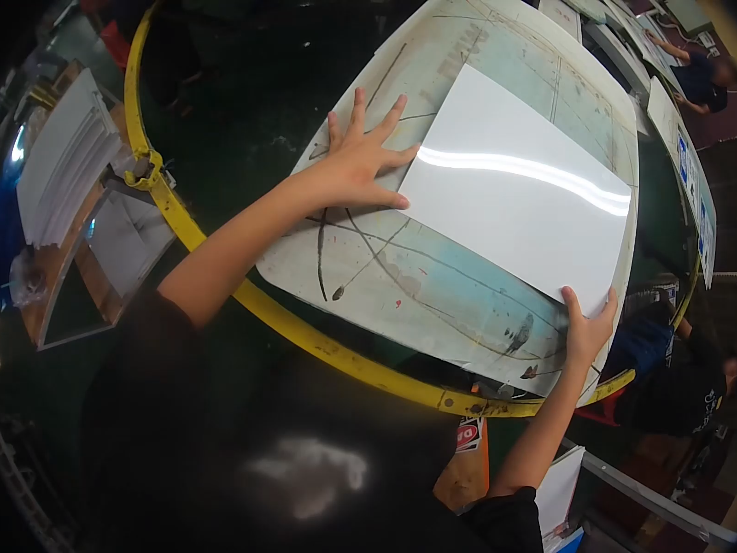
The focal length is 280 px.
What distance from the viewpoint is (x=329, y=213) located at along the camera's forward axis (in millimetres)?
307

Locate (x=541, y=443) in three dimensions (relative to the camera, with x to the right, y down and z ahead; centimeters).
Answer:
(23.0, 22.6, 27.9)

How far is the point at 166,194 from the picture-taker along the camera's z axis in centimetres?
41.0

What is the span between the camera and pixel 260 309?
0.44 metres

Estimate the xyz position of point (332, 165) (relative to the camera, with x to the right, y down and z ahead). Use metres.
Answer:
(-0.034, -0.101, 0.244)

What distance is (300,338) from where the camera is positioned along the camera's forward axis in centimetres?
44.4

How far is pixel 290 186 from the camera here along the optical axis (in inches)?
9.07

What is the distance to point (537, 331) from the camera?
0.34 meters

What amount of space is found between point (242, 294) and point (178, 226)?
0.18 metres

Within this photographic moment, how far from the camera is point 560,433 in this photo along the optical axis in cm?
28.0

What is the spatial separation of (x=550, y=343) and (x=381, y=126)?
0.37 metres

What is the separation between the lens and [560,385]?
30.0 centimetres

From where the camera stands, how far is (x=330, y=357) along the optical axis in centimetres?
44.8

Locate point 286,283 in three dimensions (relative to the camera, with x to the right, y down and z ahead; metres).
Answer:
(-0.089, 0.007, 0.299)
